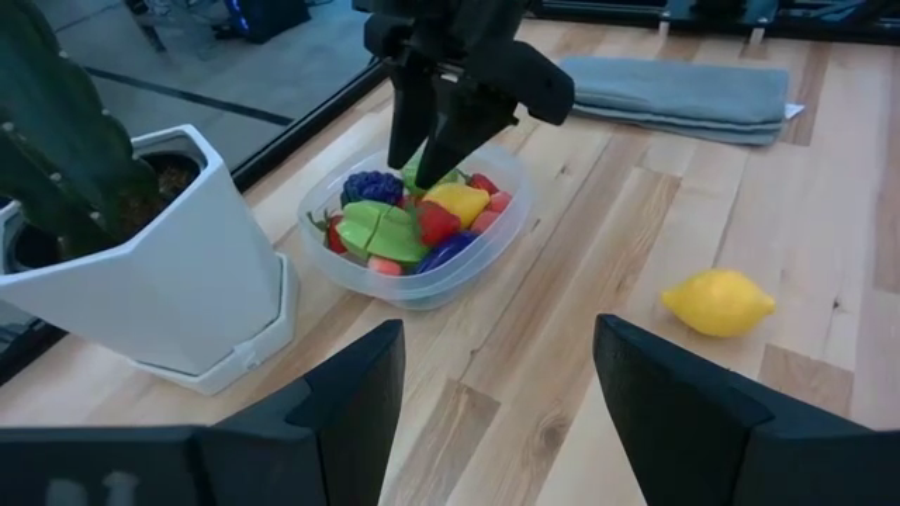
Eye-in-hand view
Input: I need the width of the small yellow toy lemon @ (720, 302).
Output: Roughly 4.5 cm.
